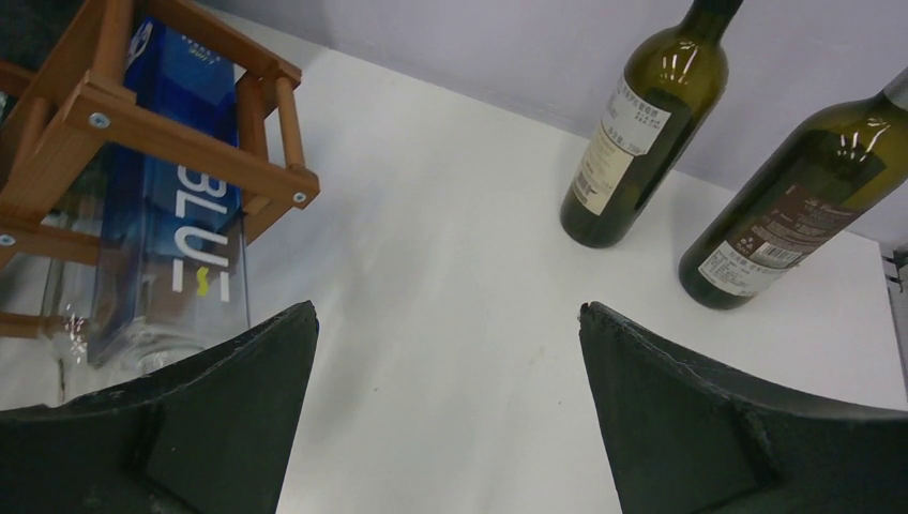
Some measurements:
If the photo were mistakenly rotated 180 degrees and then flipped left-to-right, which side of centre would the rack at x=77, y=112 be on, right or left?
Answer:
left
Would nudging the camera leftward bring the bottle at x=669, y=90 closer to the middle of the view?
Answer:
no
